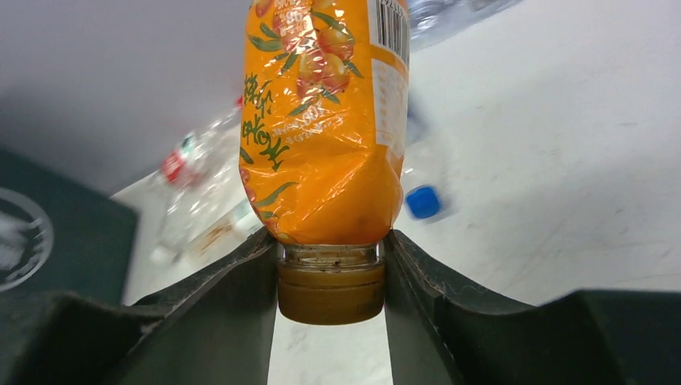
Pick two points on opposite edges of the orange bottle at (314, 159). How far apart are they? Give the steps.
Actual size ~ 5.4 cm
Opposite edges: (241, 156), (401, 163)
Size in pixels = sqrt((401 - 241)**2 + (163 - 156)**2) = 160 px
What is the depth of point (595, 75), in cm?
30.8
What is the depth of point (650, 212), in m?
0.248
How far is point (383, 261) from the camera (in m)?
0.124
